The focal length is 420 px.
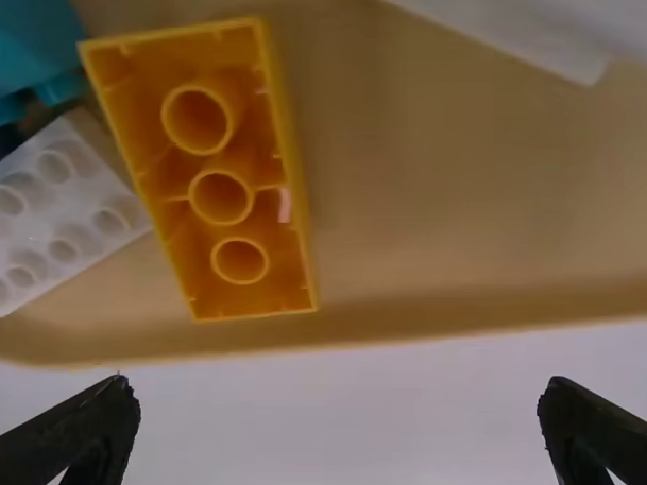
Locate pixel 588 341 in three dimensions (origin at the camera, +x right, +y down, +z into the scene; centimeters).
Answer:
(9.4, 3.5, 14.3)

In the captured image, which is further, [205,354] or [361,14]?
[205,354]

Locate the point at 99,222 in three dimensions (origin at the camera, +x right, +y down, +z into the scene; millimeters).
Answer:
(-59, -5, 110)

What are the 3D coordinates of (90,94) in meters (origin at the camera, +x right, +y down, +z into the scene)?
(-0.054, -0.035, 0.098)

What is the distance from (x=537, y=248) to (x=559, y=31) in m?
0.057

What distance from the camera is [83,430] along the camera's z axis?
76mm

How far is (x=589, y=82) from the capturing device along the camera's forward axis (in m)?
0.094

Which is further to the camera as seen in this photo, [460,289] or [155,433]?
[155,433]

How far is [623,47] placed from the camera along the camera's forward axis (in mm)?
90

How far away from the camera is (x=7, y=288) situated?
121 mm

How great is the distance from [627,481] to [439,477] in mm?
141

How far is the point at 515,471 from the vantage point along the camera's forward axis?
186mm

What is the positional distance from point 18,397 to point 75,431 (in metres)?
0.117

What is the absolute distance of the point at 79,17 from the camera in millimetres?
91

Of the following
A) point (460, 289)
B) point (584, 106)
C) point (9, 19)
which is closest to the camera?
point (9, 19)

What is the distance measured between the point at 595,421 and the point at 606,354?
0.090 metres

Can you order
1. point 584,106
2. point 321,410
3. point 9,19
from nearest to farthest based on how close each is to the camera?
point 9,19 → point 584,106 → point 321,410

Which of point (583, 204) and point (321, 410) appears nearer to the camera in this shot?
point (583, 204)

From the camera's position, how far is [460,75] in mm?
96

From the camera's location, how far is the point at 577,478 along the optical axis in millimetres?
79

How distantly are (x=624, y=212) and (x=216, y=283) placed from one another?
11.2 cm

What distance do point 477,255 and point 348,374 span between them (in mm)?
66

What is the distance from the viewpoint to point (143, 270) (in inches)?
5.01
